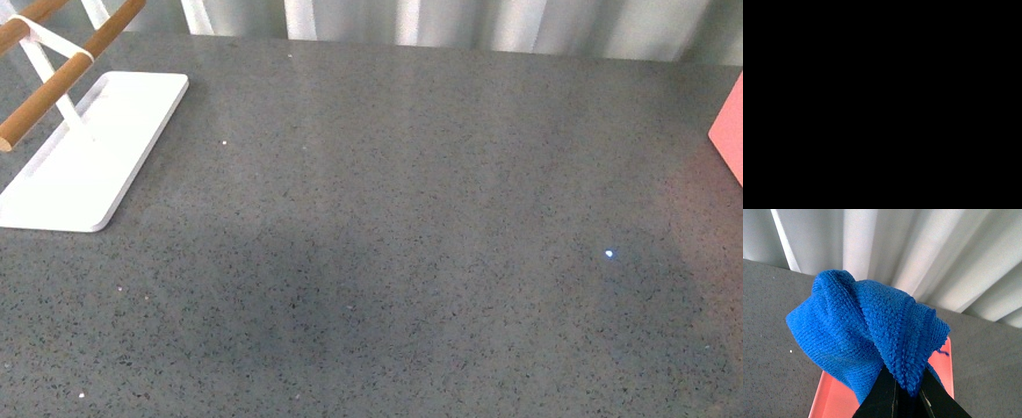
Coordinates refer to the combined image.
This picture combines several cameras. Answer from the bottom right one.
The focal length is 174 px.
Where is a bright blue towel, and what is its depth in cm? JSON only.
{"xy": [865, 331], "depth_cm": 8.7}
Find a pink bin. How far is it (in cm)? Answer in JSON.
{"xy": [836, 400], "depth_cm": 37.4}
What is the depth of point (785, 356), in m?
0.40
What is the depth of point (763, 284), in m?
0.49
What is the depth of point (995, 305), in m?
0.54
